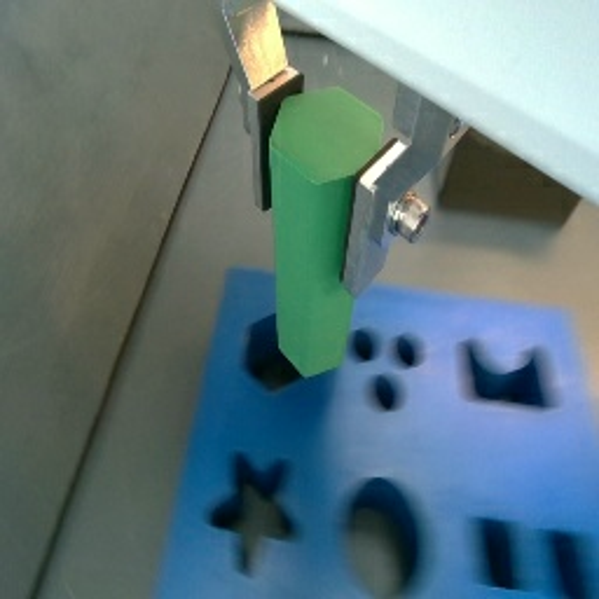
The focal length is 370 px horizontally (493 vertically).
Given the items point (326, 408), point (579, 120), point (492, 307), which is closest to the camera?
point (579, 120)

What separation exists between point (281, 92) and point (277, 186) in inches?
1.03

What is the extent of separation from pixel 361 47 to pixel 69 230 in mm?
249

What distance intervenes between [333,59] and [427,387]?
38.7 centimetres

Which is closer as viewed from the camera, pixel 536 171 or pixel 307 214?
pixel 307 214

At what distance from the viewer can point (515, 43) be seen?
0.209 feet

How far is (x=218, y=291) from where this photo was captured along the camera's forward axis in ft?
1.01

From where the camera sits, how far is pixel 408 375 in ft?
0.72

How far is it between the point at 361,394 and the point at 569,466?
0.373 feet

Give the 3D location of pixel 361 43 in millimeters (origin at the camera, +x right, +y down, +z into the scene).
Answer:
(15, -43, 81)

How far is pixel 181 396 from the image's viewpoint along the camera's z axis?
26.7 centimetres

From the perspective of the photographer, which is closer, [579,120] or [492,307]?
[579,120]

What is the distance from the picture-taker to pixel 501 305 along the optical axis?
242mm

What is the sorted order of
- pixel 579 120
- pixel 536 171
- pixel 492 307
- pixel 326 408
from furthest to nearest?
pixel 536 171 > pixel 492 307 > pixel 326 408 > pixel 579 120

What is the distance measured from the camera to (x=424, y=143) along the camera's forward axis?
102mm

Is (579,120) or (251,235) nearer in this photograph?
(579,120)

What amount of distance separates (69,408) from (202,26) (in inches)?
14.21

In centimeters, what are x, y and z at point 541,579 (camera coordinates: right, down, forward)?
(11.8, 9.8, 17.2)

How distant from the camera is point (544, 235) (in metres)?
0.34

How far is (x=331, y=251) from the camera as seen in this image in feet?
0.45

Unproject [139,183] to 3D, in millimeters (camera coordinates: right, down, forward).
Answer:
(-135, -78, 321)

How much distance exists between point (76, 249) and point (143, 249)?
0.06 m

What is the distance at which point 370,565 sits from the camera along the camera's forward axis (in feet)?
0.69
